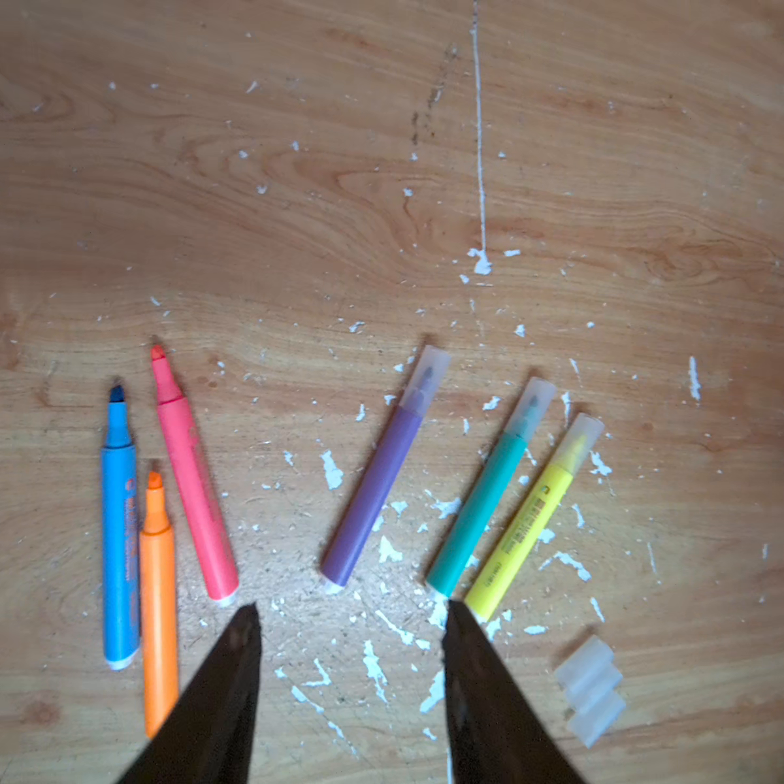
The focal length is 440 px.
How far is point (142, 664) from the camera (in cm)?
22.1
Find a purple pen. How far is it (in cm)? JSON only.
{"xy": [431, 368], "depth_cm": 24.1}
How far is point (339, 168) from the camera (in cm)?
23.3
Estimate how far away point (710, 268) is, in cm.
29.7
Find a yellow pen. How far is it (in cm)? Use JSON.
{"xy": [539, 504], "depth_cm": 25.9}
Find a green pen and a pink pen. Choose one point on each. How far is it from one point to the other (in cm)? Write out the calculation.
Green pen: pixel (448, 567), depth ≈ 24.7 cm
Pink pen: pixel (200, 502), depth ≈ 21.3 cm
Gap in the image plane ≈ 13.5 cm
Depth gap = 24.7 - 21.3 = 3.4 cm
Total distance = √(gap in the image plane² + depth gap²) = √(13.5² + 3.4²) = 13.9 cm
